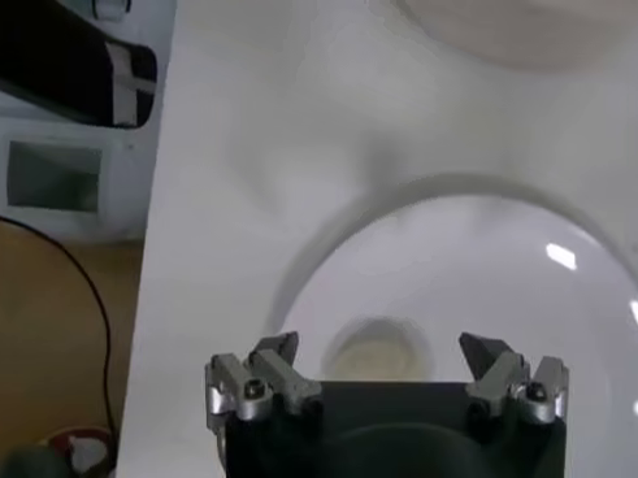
Q: Range to the white table at (x=265, y=118)?
A: about 34.9 cm
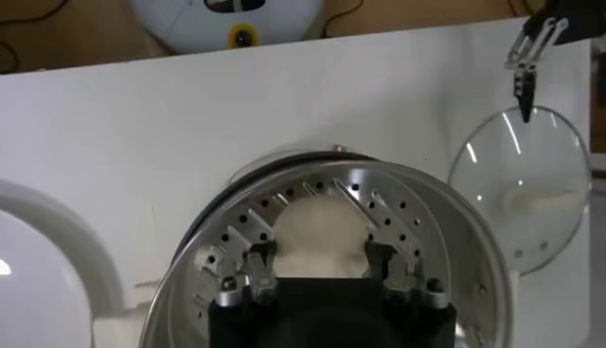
Q: Range to the spot at pixel (x=163, y=39)?
A: about 86.3 cm
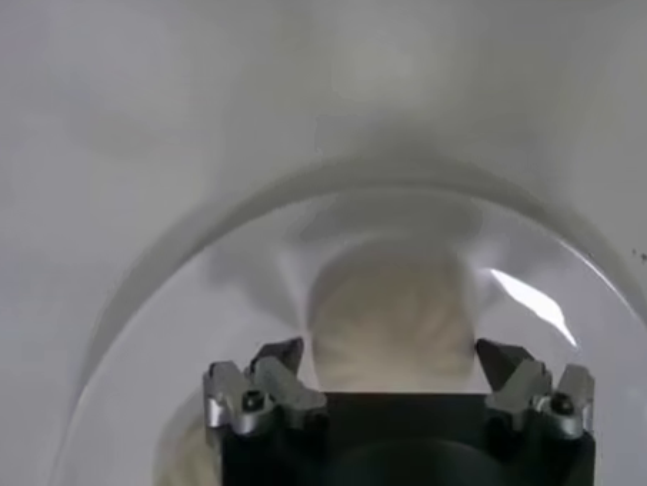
Q: Range to the bun at (x=389, y=320)?
A: about 23.7 cm
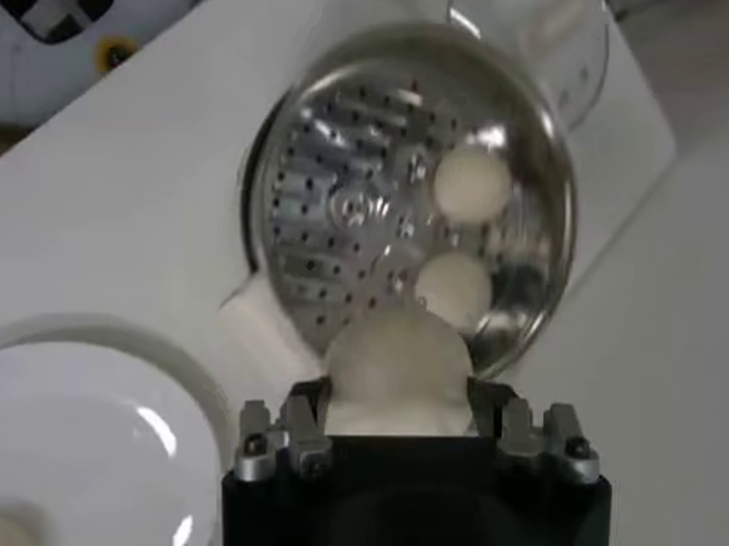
Q: Range to the white plate at (x=74, y=431)?
A: about 48.6 cm
